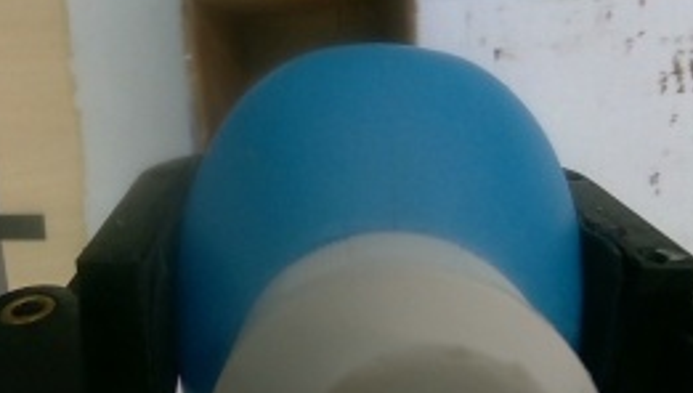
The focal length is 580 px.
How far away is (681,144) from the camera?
1.395ft

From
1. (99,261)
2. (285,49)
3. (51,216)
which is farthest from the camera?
(51,216)

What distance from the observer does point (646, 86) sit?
16.37 inches

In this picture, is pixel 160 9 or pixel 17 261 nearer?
pixel 160 9

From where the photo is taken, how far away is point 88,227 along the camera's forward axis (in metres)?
0.438

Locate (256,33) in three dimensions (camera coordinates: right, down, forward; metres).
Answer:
(-0.063, -0.112, 0.387)

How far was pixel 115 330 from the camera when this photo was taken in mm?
70

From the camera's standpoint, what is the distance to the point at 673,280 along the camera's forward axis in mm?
75

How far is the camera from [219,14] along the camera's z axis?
286mm

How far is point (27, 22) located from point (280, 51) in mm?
194

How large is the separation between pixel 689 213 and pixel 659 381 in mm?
411

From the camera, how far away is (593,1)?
402 mm

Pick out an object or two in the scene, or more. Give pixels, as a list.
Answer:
- white cap (407, 370)

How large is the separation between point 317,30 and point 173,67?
0.109 meters

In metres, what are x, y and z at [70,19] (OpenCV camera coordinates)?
(-0.203, -0.130, 0.400)

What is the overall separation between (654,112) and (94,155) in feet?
1.341

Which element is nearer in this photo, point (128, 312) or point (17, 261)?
point (128, 312)

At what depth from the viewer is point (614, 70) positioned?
16.25 inches
